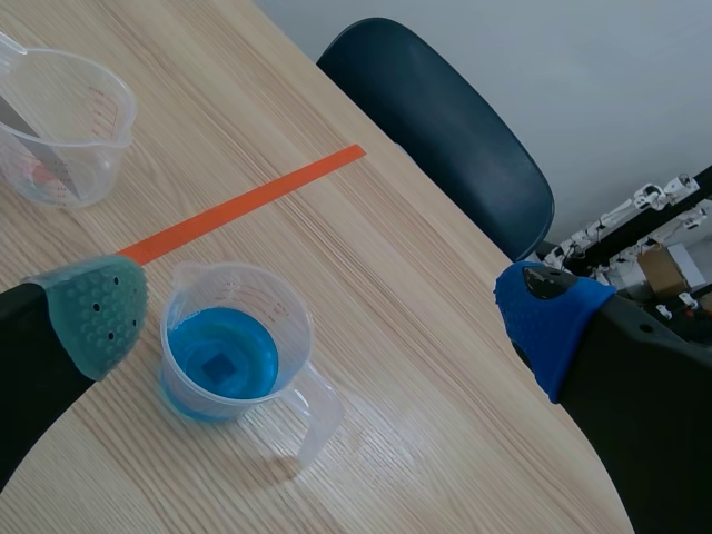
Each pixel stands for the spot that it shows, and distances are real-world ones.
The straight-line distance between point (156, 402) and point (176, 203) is 17.8 centimetres.
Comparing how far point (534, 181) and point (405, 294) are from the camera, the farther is point (534, 181).
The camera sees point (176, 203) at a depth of 39.0 centimetres.
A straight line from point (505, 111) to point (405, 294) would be 107.6 centimetres long.
